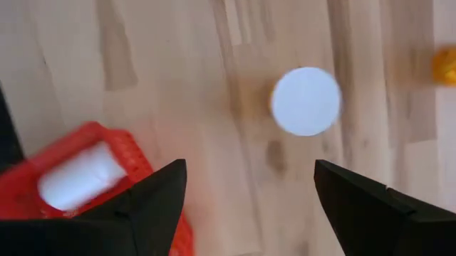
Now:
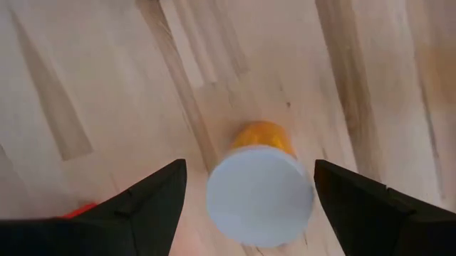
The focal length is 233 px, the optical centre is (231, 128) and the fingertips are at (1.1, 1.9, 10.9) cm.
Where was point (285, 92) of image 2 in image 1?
[298, 57]
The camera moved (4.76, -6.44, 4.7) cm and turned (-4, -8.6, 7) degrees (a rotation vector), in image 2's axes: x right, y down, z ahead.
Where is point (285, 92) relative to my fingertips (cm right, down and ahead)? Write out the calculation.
In image 1: (298, 57)
Lens distortion: small
With the camera's turn undone = (298, 57) rotated by (4, 8.6, -7) degrees = (329, 24)
Disparity in y = 24 − 92 = -68 px
Pixels from centre = 24 − 128 = -104 px
Depth = (focal length × move down − pixels from centre × move ahead) / disparity = (233 × (-6.44) − (-104) × 4.7) / (-68) = (-1500.52 − (-488.8)) / (-68) = -1011.72 / (-68) = 14.9 cm
Right of the camera = (x − centre x) × depth / focal length = (285 − 231) × 14.9 / 233 = 3.5 cm
Down from the camera = (y − centre y) × depth / focal length = (92 − 128) × 14.9 / 233 = -2.3 cm
Offset = (right, down, depth) − fingertips = (3.5, -2.3, 14.9) − (1.1, 1.9, 10.9) = (2.4, -4.2, 4.0) cm
Between the fingers? no
